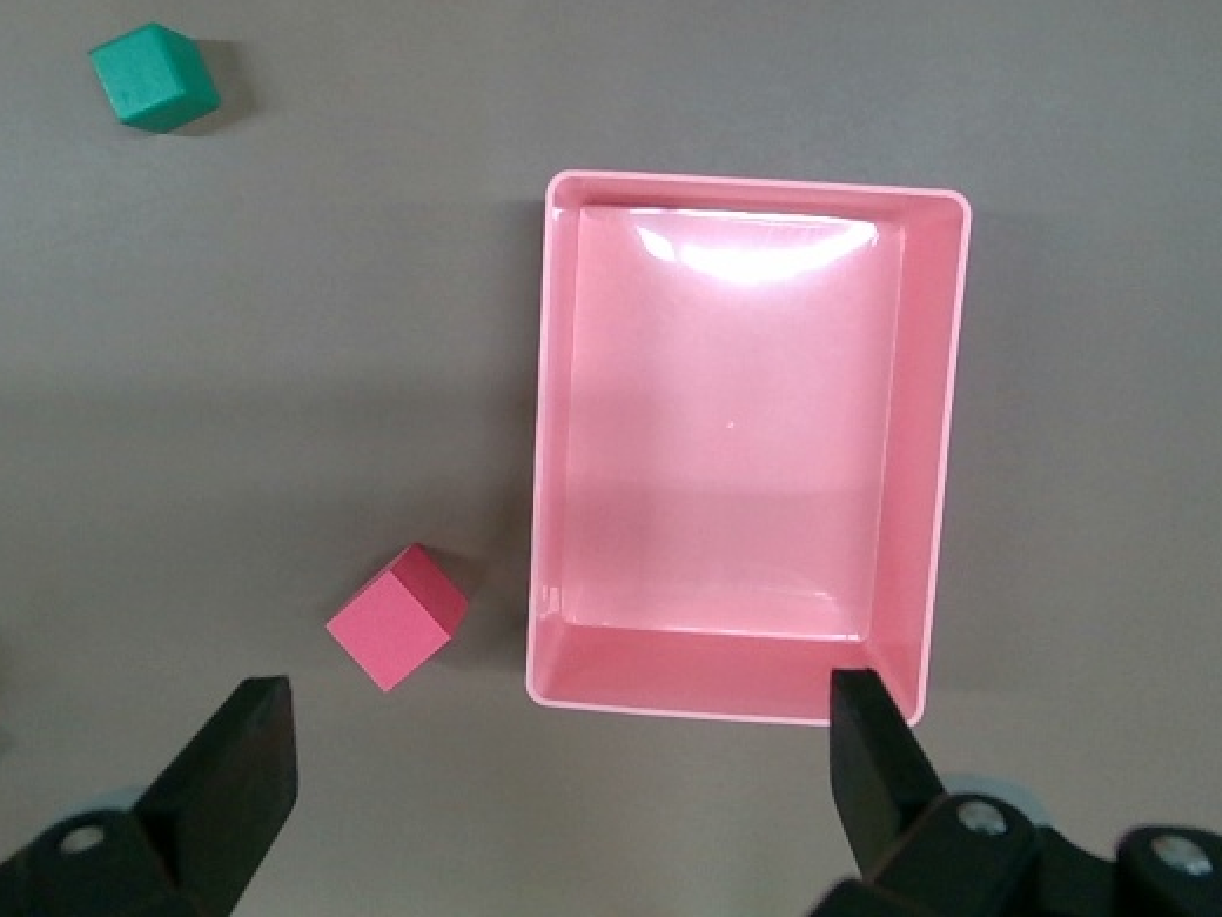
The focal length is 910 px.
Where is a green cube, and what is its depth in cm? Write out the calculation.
Location: (151, 69)
Endpoints: (134, 32), (177, 126)
Size in pixels = √((177 − 134)² + (126 − 32)²) = 103 px
True size ≈ 6.2 cm
Distance from the camera = focal length × true size ÷ size in pixels = 910 × 6.2 ÷ 103 = 54.8 cm
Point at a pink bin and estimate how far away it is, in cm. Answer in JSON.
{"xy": [750, 335], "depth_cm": 61.9}
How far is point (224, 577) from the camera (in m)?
0.66
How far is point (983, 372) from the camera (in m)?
0.62
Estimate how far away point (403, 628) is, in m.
0.59
